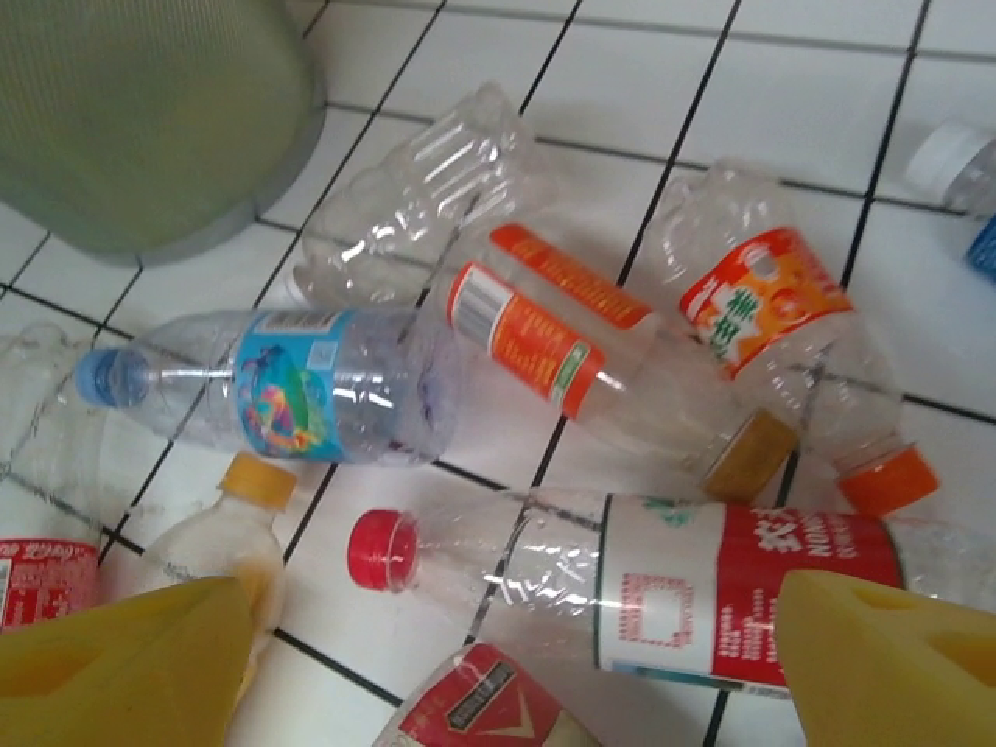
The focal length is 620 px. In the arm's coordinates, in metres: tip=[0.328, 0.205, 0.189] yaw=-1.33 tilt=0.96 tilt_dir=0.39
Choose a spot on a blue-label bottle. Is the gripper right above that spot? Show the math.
Blue-label bottle: pixel (296, 382)
Where the gripper would land: (592, 653)
Offset right in the image ≈ -0.109 m
Offset up in the image ≈ 0.104 m
Image right, in the arm's axes = (cos(yaw), sin(yaw)) = (cos(-1.33), sin(-1.33)) = (0.238, -0.971)
Image up, in the arm's axes = (-sin(yaw), cos(yaw)) = (0.971, 0.238)
Move = offset right × image right + offset up × image up = -0.109 × (0.238, -0.971) + 0.104 × (0.971, 0.238) = (0.075, 0.131) m
New position = tip + move = (0.328, 0.205) + (0.075, 0.131) = (0.403, 0.336) m
Length of the move = √(0.075² + 0.131²) = 0.151 m
Lined up (within 0.02 m)? 0.151 ≥ 0.02, so no
